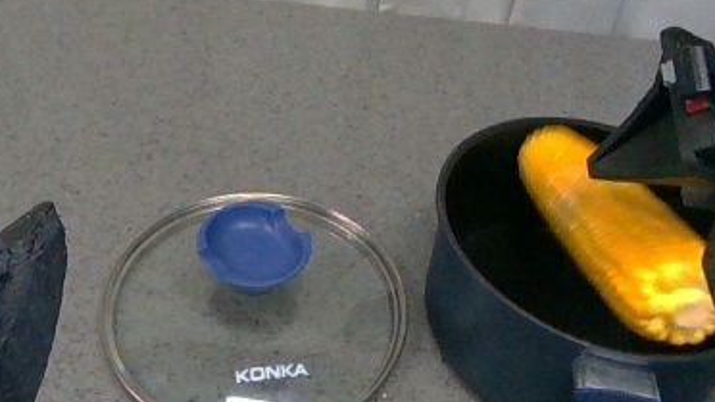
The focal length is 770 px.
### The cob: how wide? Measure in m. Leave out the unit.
0.050

